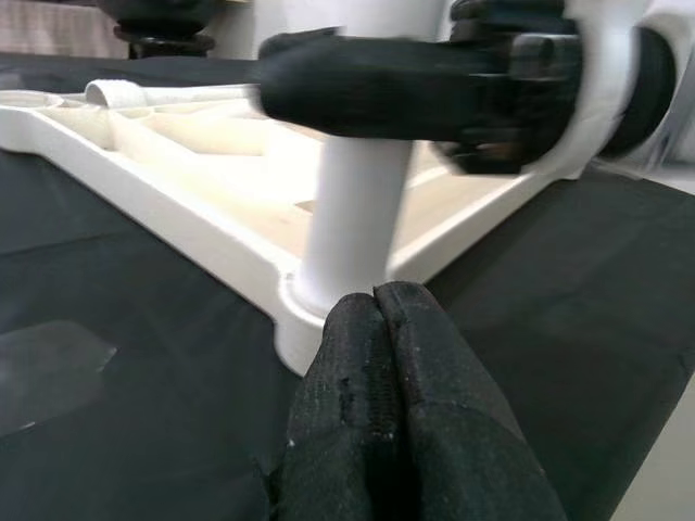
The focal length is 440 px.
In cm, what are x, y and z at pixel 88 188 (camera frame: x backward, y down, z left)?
(-31.2, -5.2, 18.6)

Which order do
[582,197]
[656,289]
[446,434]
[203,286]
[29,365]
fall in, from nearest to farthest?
[446,434] → [29,365] → [203,286] → [656,289] → [582,197]

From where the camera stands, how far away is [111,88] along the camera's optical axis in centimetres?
36.3

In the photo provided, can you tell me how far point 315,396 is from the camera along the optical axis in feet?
0.209

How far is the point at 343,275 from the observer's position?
0.162 m

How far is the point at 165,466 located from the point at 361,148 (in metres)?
0.126

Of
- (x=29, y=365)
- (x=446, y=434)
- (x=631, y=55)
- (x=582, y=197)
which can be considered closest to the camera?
(x=446, y=434)

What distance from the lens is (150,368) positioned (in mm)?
187

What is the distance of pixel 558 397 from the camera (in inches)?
8.82

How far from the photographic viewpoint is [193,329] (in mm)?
211

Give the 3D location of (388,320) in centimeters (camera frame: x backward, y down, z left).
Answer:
(-7.9, 1.1, -0.7)

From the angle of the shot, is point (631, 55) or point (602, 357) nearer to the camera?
point (631, 55)

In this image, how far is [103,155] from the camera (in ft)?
0.935

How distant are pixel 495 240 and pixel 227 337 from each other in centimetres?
24.8

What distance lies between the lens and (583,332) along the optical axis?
27.9 cm

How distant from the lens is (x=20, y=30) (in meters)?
1.154

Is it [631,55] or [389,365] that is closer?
[389,365]

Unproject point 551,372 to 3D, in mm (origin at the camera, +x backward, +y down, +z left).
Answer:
(-240, 61, -108)

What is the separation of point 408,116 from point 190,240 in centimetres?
16.6

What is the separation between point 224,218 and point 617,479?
0.216 m

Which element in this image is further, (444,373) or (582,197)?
(582,197)

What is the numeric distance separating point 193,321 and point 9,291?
8.8 centimetres

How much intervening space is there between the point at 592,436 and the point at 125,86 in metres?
0.415
